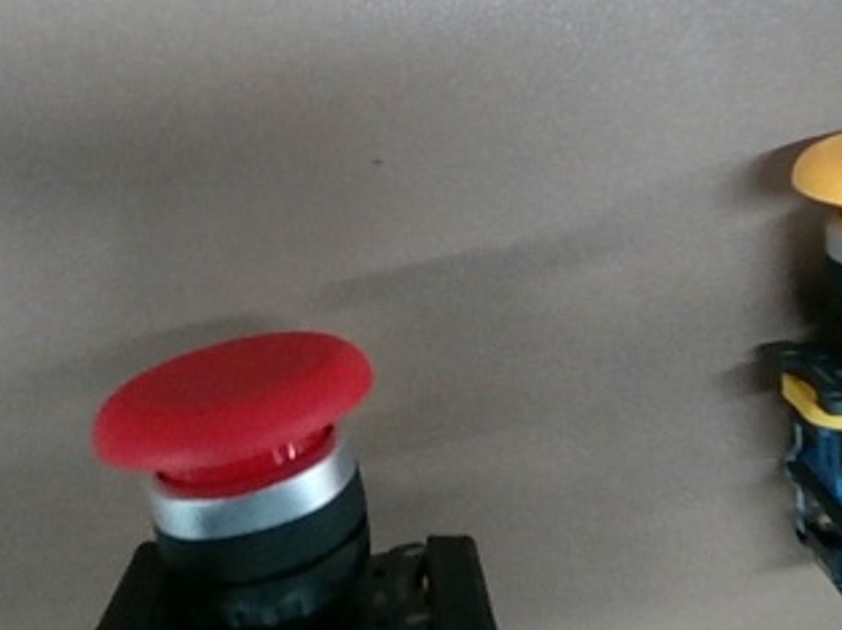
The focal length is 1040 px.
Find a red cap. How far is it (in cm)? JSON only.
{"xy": [226, 419], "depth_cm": 13.7}
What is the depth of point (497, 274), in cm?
18.5
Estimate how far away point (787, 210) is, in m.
0.184
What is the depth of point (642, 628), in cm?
19.9
